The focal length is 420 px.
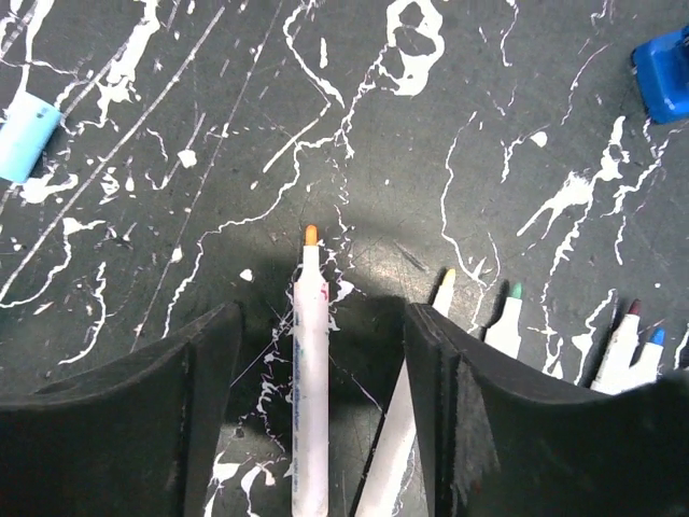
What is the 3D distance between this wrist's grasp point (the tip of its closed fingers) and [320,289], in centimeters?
1.0

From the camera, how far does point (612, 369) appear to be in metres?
0.16

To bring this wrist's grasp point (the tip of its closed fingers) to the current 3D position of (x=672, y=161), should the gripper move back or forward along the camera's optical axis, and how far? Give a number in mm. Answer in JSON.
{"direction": "forward", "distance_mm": 20}

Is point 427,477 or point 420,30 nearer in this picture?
point 427,477

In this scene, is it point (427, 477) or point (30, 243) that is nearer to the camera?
point (427, 477)

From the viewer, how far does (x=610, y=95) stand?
0.17 metres

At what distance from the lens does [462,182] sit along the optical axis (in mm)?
164

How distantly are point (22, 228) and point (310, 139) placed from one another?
110 millimetres

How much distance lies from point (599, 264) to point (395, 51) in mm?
116

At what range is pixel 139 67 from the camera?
15.5cm

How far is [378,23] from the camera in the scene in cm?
16.2

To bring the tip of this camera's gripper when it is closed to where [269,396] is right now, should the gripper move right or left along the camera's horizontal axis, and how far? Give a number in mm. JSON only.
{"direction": "left", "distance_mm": 20}

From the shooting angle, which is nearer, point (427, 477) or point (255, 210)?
point (427, 477)

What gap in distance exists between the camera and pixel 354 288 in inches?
6.34

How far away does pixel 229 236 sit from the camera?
0.517 ft

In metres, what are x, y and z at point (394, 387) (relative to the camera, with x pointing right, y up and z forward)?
(0.019, -0.048, 0.162)

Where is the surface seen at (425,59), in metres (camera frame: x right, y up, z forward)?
(0.031, 0.078, 0.163)

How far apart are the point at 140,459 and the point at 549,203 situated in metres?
0.16

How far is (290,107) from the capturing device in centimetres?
15.9

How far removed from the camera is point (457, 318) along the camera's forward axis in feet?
0.54

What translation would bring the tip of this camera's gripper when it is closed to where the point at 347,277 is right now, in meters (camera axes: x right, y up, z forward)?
(0.009, 0.011, 0.011)

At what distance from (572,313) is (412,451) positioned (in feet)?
0.27

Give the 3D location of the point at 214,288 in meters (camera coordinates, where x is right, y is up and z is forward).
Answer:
(-0.049, -0.010, 0.157)

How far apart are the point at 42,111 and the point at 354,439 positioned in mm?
163

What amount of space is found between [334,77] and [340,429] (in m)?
0.13
